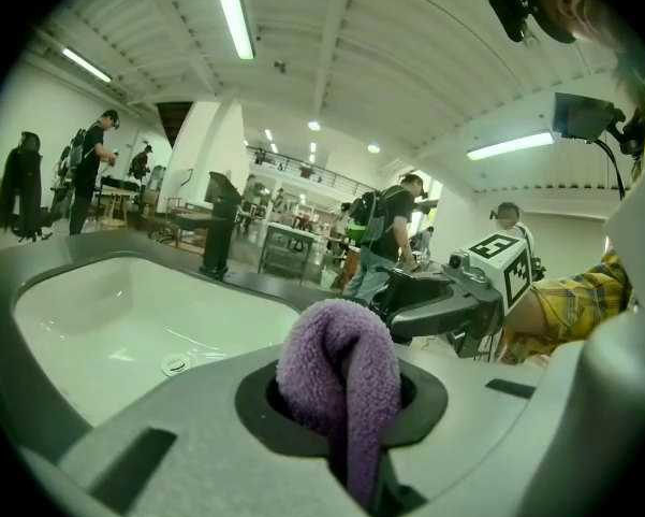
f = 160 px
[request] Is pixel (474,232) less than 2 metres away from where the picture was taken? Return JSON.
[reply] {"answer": false}
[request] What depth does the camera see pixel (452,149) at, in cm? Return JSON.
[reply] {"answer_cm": 194.5}
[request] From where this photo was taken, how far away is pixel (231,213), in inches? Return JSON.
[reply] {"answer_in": 12.8}
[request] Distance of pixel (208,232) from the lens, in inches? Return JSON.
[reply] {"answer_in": 12.0}
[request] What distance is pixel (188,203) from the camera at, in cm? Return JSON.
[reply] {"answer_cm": 202.8}
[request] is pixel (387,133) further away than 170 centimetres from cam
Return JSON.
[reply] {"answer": true}
